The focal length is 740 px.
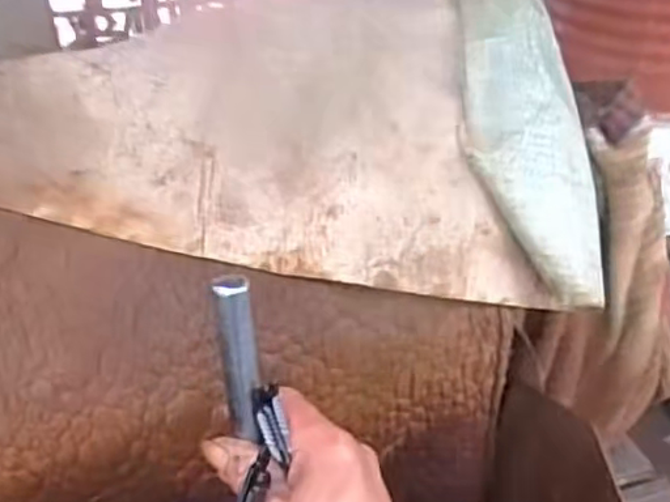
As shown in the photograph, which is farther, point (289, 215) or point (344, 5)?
point (344, 5)

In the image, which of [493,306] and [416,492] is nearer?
[493,306]

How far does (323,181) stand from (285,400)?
0.161 m

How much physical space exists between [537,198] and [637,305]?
18.8 centimetres

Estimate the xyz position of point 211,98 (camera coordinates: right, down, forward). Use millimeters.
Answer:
(-79, -98, 472)

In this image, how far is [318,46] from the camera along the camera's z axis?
0.511 m

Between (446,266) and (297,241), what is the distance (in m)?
0.104

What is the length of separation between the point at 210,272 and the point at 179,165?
6.9 cm

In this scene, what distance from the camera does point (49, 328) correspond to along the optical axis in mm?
416

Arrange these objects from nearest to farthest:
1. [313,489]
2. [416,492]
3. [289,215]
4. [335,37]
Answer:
[313,489] < [289,215] < [335,37] < [416,492]

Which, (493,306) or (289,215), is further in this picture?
(493,306)

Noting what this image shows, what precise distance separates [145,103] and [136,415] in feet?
0.637

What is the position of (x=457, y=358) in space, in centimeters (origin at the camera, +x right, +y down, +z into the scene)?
(9.1, 8.0, 54.9)

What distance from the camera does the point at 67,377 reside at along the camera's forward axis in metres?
0.422

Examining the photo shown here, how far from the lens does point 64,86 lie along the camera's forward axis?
0.460 meters

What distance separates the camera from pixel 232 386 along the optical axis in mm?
385

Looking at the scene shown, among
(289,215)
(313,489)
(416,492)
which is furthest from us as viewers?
(416,492)

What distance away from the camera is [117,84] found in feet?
1.526

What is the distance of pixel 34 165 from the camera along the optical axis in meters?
0.439

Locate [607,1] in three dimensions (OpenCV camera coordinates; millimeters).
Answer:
(586, -535, 1610)

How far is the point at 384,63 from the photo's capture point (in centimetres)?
51.7

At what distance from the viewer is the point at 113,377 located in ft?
1.418

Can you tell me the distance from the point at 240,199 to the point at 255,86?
8.0cm
